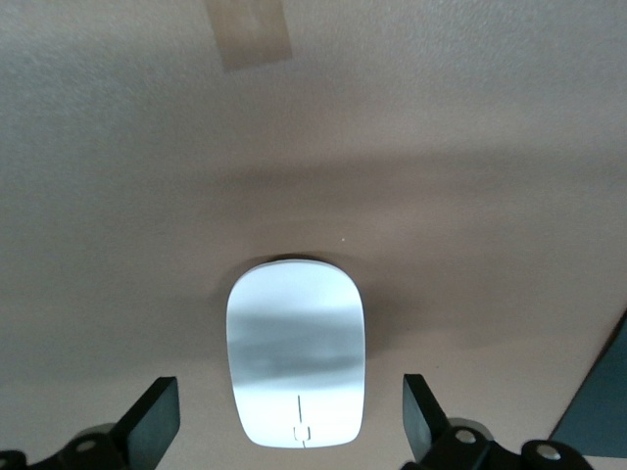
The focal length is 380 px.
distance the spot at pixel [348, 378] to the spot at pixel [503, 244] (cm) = 9
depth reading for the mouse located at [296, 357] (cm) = 16
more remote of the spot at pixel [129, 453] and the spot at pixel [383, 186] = spot at pixel [383, 186]
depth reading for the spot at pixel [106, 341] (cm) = 18
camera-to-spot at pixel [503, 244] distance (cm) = 16
